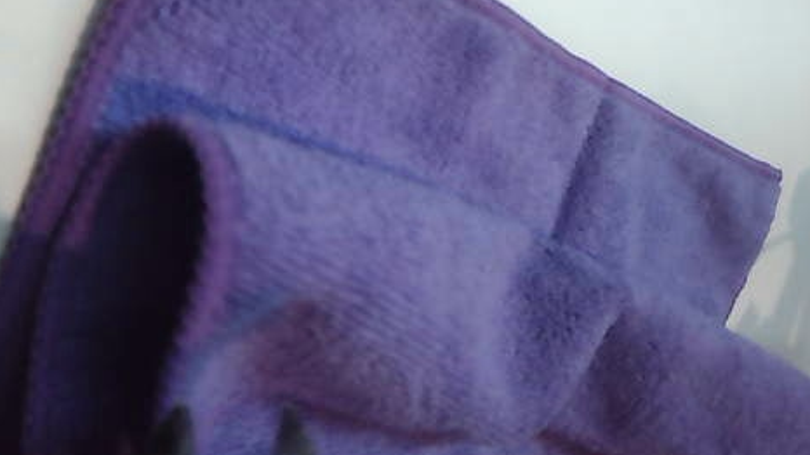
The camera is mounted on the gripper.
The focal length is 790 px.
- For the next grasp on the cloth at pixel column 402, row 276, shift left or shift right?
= right
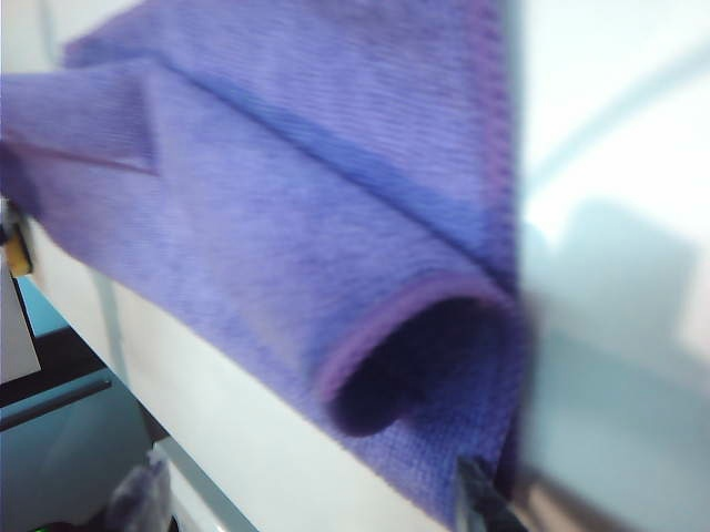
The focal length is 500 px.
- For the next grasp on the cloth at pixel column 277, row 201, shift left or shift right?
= left
